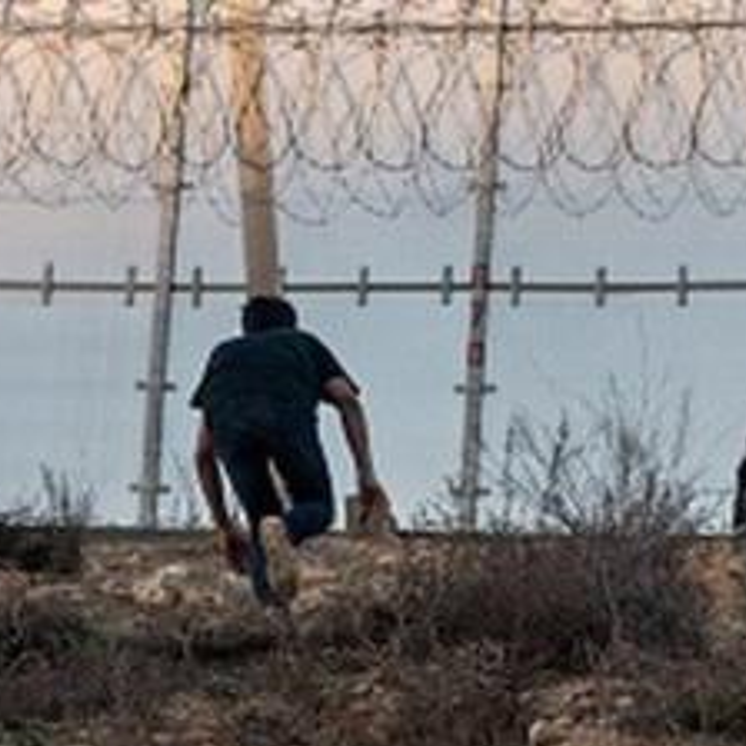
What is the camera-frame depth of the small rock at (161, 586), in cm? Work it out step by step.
Opposite edges: (131, 591), (185, 591)
Physical span across the view ≈ 20.5 cm
Span in the image = 185 − 131 = 54 px
Focal length ≈ 5140 px
Distance from the camera = focal length × physical span ÷ span in the image = 5140 × 20.5 ÷ 54 = 1951.3 cm
